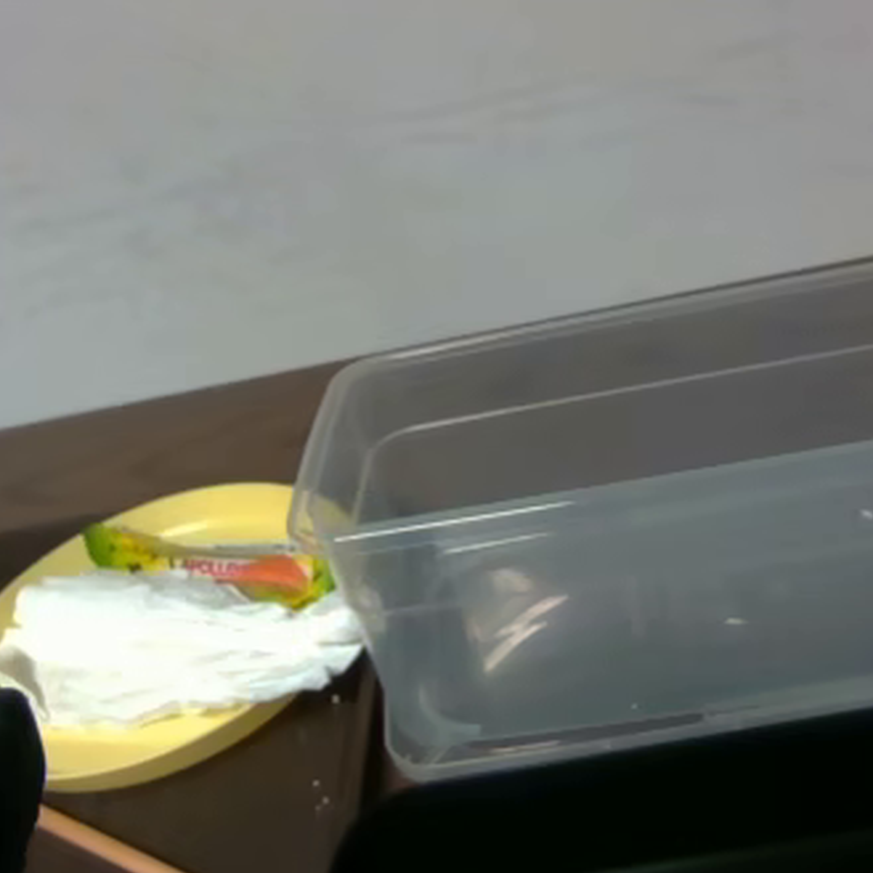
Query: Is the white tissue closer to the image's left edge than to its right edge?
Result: Yes
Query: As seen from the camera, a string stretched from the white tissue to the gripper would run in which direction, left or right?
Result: Right
